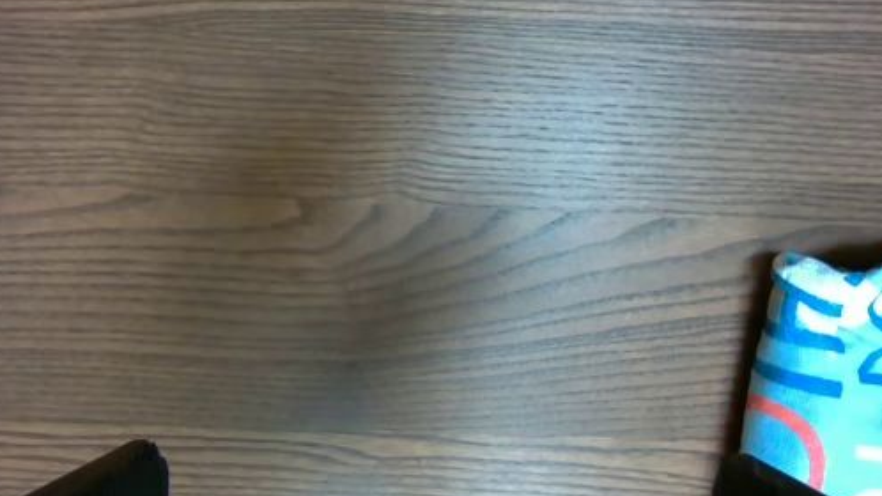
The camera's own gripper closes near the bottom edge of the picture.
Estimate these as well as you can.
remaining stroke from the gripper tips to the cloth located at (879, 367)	147 millimeters.
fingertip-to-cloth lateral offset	Right: 203 millimeters.
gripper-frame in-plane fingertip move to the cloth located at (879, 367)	Right: 203 millimeters, down: 85 millimeters.
